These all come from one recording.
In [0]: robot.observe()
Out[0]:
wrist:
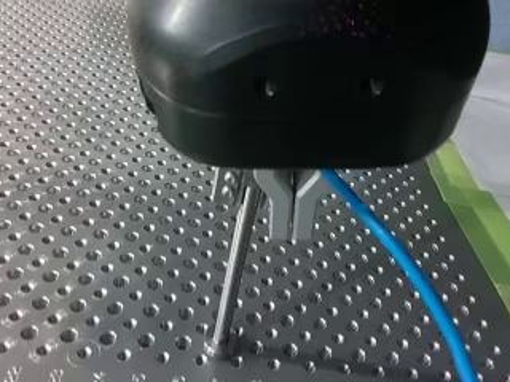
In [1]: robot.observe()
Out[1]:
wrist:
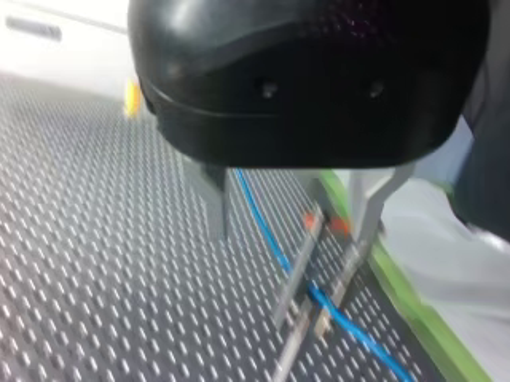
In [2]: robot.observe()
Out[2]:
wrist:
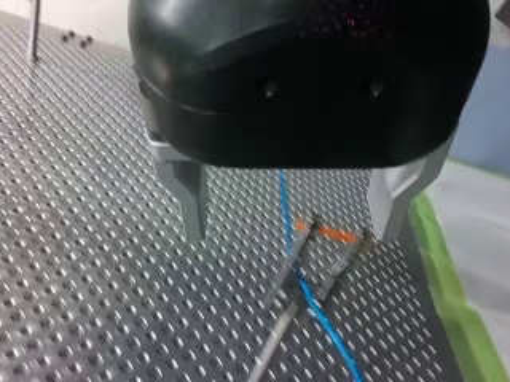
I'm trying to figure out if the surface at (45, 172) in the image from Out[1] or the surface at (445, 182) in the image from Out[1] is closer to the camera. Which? The surface at (45, 172) in the image from Out[1].
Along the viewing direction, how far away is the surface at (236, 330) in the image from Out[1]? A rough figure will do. Roughly 38 cm.
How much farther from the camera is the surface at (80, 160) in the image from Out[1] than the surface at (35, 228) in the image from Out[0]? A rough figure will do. 25 cm.
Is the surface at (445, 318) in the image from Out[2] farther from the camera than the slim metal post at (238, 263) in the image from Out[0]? Yes.
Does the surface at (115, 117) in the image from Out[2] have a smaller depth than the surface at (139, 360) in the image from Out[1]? No.
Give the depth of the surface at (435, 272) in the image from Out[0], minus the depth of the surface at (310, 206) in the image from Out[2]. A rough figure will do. -23 cm.
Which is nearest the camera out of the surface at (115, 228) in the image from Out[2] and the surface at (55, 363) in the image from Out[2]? The surface at (55, 363) in the image from Out[2].
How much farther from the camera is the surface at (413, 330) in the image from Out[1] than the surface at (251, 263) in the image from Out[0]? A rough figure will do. 13 cm.
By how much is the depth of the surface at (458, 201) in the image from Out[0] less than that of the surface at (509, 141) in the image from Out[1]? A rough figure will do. 39 cm.
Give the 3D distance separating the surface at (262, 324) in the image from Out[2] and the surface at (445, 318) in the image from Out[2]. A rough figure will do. Roughly 20 cm.
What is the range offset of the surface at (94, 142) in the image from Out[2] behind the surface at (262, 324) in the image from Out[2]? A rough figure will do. Roughly 15 cm.
